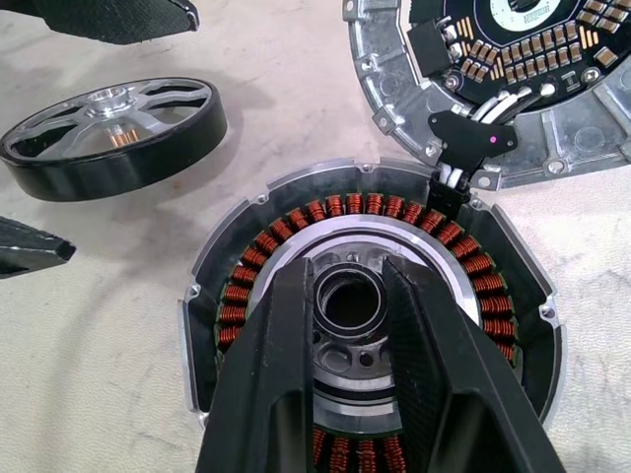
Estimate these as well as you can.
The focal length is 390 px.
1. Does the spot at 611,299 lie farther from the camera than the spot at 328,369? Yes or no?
Yes.
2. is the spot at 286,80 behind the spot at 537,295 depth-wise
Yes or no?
Yes.
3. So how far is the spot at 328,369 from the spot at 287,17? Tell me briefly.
Somewhere around 22.7 cm.
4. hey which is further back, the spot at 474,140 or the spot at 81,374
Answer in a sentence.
The spot at 81,374 is deeper.
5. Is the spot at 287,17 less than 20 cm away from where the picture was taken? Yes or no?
No.
